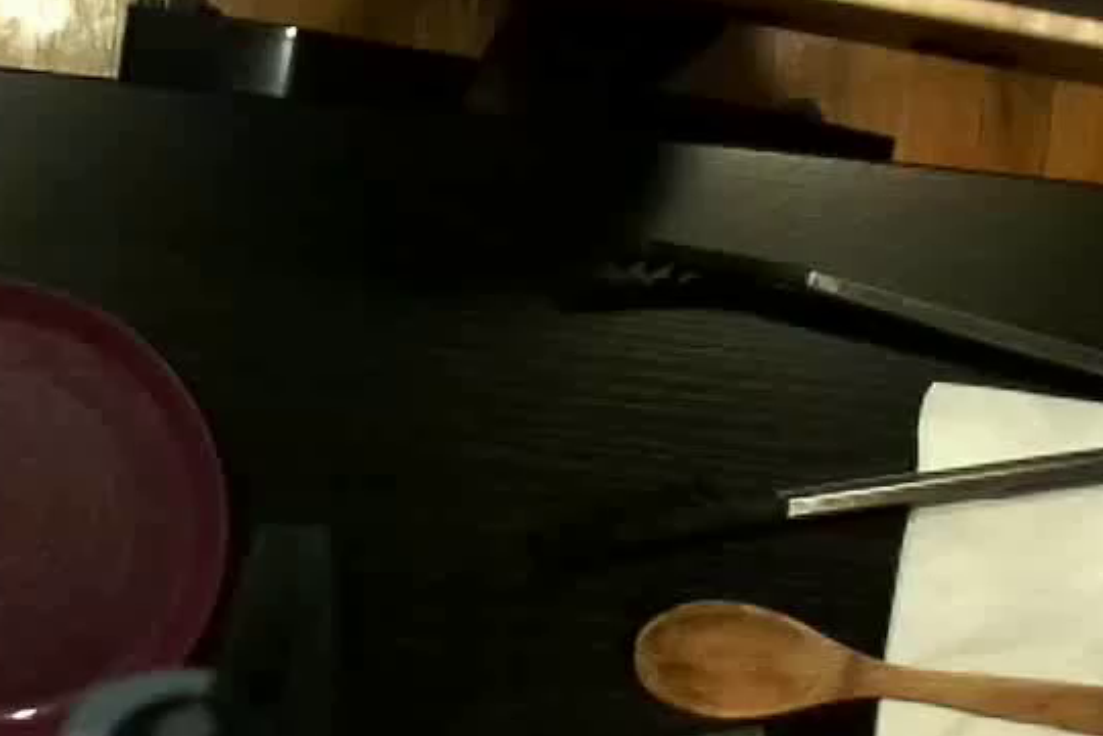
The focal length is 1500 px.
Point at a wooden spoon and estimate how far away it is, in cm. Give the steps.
Pixel: (758, 659)
Edges: (632, 656), (1060, 679)
Apparent size = sqrt((1060 - 632)^2 + (679 - 656)^2) = 429 px
Actual size: about 17.6 cm
Depth = focal length * actual size / apparent size = 1500 * 17.6 / 429 = 61.5 cm
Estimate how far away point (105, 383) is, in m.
0.583
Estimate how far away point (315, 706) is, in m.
0.138
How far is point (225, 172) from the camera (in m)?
0.582
